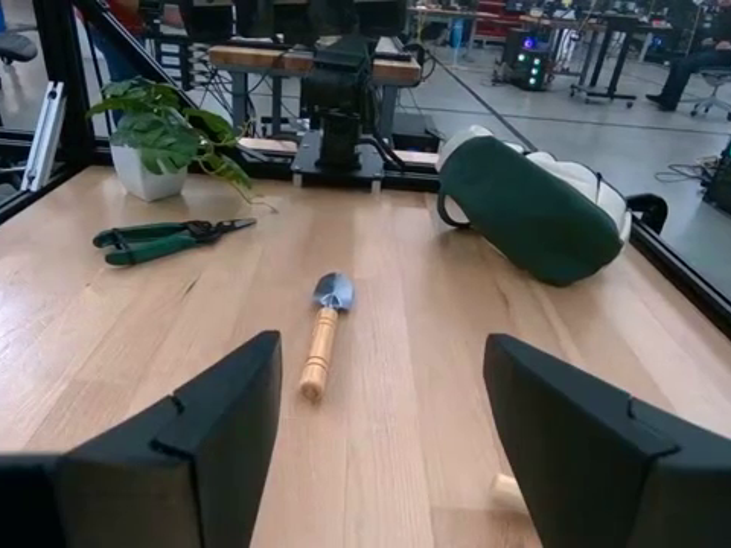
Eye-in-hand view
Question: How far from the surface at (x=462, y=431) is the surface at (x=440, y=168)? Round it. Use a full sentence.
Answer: From the surface at (x=440, y=168) to the surface at (x=462, y=431) it is 30 cm.

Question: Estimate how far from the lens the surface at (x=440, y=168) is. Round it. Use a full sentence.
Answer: From where the picture was taken, the surface at (x=440, y=168) is about 53 cm away.

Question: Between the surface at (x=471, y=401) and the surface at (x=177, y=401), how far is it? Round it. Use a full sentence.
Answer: The Euclidean distance from the surface at (x=177, y=401) to the surface at (x=471, y=401) measures 30 cm.

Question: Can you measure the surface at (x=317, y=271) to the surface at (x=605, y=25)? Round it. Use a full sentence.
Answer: The real-world distance between the surface at (x=317, y=271) and the surface at (x=605, y=25) is approximately 577 cm.

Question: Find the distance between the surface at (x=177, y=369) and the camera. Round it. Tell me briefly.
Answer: The surface at (x=177, y=369) sits 34 cm from the camera.

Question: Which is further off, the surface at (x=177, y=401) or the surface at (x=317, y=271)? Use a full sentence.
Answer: Of the two, the surface at (x=177, y=401) and the surface at (x=317, y=271), the farther is the surface at (x=317, y=271).

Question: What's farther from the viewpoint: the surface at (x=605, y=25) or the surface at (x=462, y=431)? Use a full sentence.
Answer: Of the surface at (x=605, y=25) and the surface at (x=462, y=431), the one farther from the camera is the surface at (x=605, y=25).

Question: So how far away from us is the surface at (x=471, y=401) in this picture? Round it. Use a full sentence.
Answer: The estimated depth of the surface at (x=471, y=401) from the camera is 34 cm.

